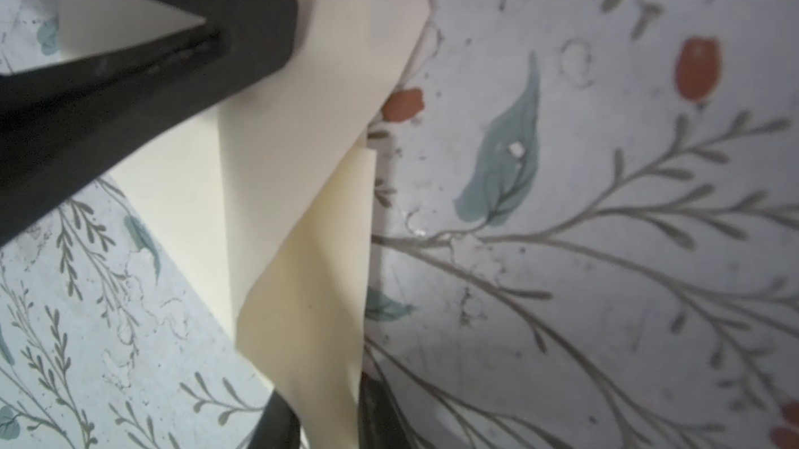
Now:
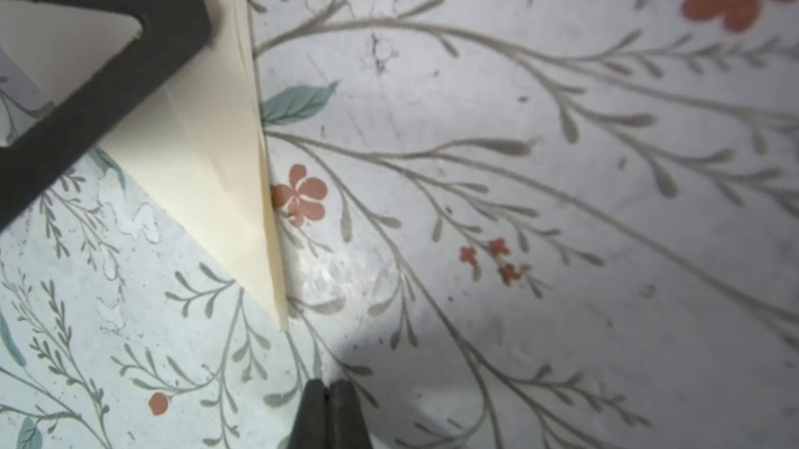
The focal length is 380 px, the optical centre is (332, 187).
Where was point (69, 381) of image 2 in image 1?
[58, 400]
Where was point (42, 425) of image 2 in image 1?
[21, 420]
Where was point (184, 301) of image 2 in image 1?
[198, 400]
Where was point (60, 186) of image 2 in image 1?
[85, 234]
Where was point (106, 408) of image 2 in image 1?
[94, 440]
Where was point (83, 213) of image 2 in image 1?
[106, 272]
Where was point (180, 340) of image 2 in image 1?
[186, 427]
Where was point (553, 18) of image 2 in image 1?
[650, 373]
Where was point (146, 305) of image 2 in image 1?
[157, 382]
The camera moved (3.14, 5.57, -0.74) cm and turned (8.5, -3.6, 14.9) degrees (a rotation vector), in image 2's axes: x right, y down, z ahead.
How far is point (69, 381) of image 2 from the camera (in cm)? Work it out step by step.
Same point in image 1: (58, 400)
Lens distortion: small, but non-square pixels can throw off triangulation
Depth ≈ 15.3 cm
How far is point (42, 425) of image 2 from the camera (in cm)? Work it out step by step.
Same point in image 1: (21, 420)
Lens distortion: small, but non-square pixels can throw off triangulation
Depth ≈ 16.6 cm
